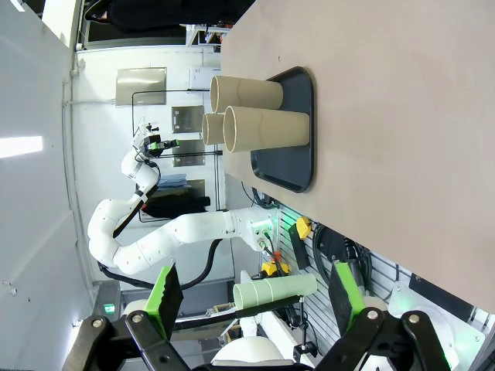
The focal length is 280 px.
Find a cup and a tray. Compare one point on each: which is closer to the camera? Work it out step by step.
Cup: pixel (229, 90), depth ≈ 57.0 cm
Tray: pixel (288, 166), depth ≈ 64.0 cm
Depths: 57.0 < 64.0
Closer: cup
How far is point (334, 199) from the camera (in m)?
0.488
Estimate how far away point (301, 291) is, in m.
0.807
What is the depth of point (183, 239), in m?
0.961
